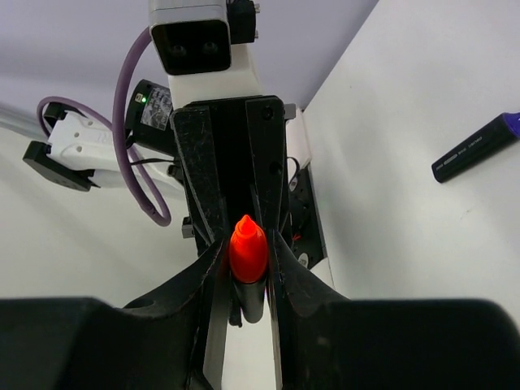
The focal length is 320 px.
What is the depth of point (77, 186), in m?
0.460
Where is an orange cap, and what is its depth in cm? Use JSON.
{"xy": [248, 247], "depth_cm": 12.5}
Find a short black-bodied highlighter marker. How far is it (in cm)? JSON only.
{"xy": [500, 133], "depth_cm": 25.0}
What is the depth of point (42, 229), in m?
0.880
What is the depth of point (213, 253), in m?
0.114
